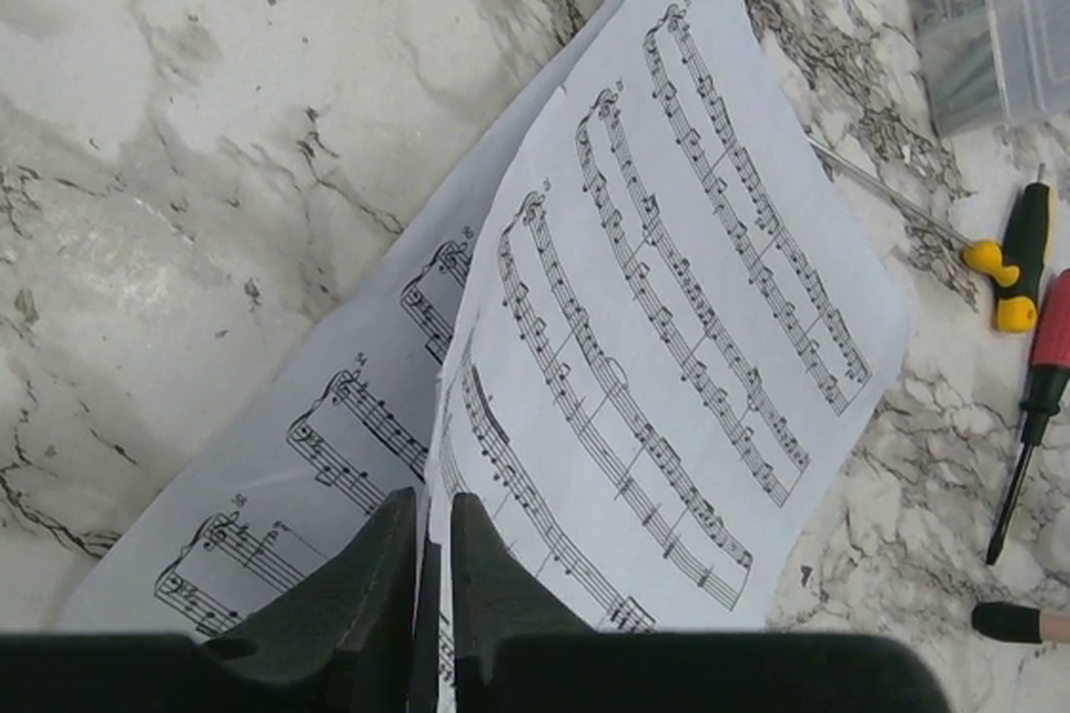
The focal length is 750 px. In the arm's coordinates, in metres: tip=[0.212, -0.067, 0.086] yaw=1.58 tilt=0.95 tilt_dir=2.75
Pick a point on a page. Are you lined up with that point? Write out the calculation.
Page: pixel (683, 327)
Where the gripper would land if lowered straight down: (321, 473)
Error right in the picture ~ 0.138 m
Error up in the picture ~ 0.047 m
Picture right, in the arm's axes = (cos(yaw), sin(yaw)) = (cos(1.58), sin(1.58)) = (-0.009, 1.000)
Picture up, in the arm's axes = (-sin(yaw), cos(yaw)) = (-1.000, -0.009)
Move = error right * picture right + error up * picture up = 0.138 * (-0.009, 1.000) + 0.047 * (-1.000, -0.009) = (-0.048, 0.138) m
Target = tip + move = (0.212, -0.067) + (-0.048, 0.138) = (0.164, 0.071) m
Length of the move = sqrt((-0.048)**2 + 0.138**2) = 0.146 m
Lined up (within 0.02 m)? 0.146 >= 0.02, so no
